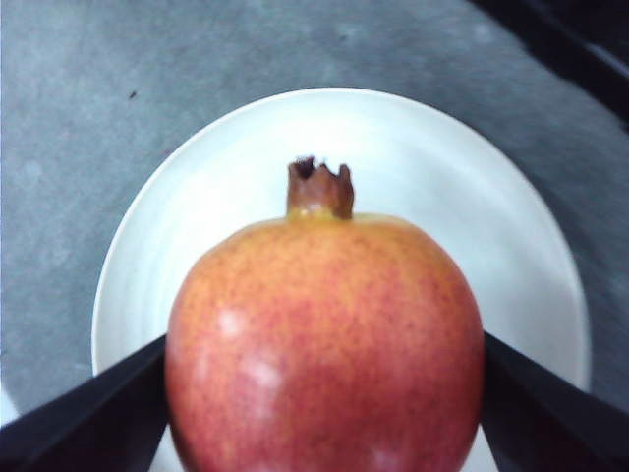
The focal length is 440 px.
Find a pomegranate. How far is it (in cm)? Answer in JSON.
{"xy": [324, 339], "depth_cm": 8.0}
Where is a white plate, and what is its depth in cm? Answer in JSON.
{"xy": [427, 171], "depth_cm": 19.5}
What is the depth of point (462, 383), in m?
0.089
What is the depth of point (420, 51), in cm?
21.9
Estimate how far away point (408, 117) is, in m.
0.189
